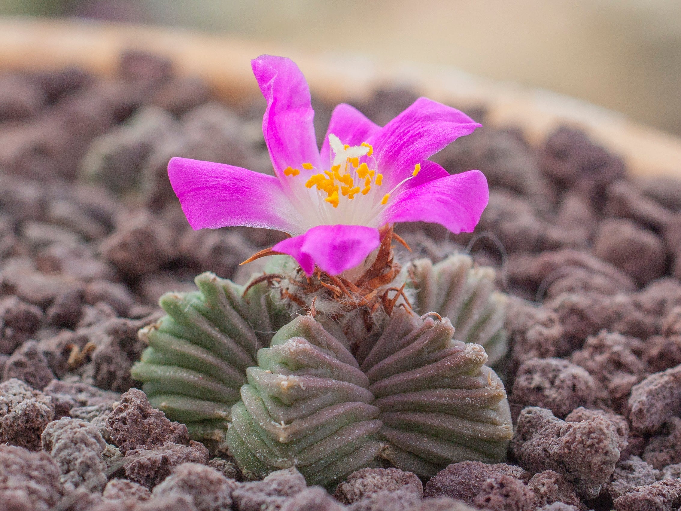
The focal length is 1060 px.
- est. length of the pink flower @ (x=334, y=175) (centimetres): 3
